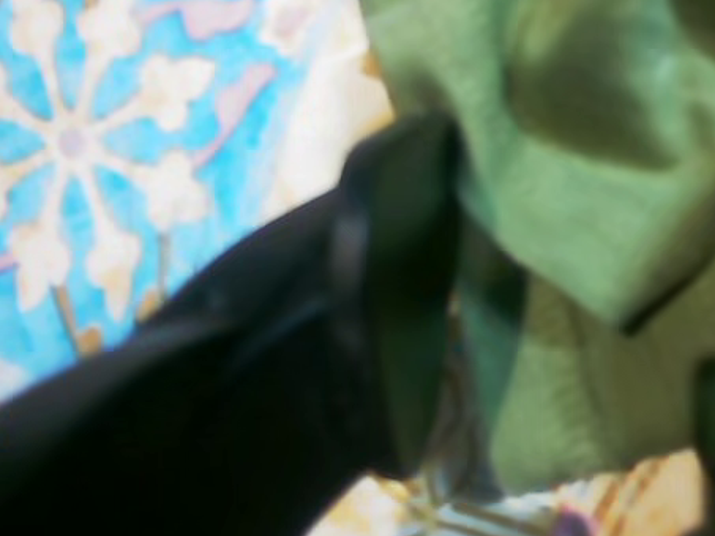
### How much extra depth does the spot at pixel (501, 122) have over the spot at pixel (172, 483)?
41 millimeters

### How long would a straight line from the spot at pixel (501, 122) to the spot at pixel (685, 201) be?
28 millimeters

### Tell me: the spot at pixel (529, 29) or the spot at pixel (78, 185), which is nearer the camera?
The spot at pixel (529, 29)

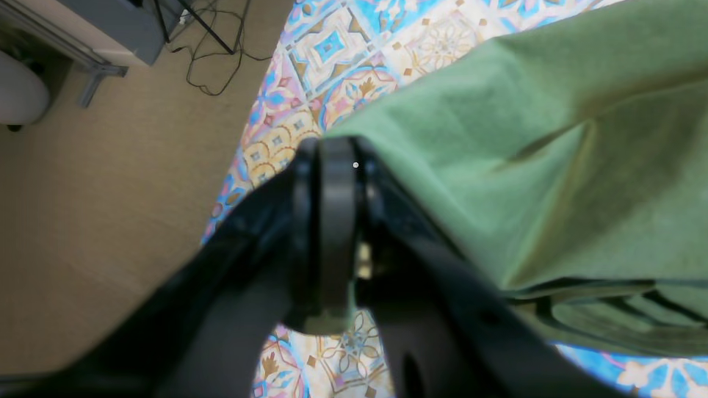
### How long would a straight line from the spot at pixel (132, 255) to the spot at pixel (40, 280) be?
717 millimeters

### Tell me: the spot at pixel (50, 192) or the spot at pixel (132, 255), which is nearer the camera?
The spot at pixel (132, 255)

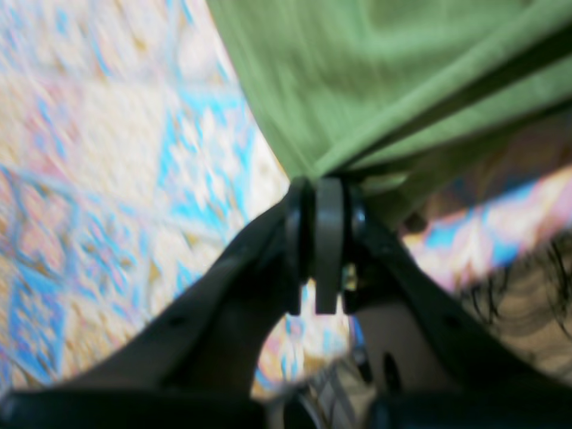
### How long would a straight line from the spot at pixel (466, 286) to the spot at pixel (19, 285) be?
406 millimeters

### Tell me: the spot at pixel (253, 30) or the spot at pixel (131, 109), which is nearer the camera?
The spot at pixel (253, 30)

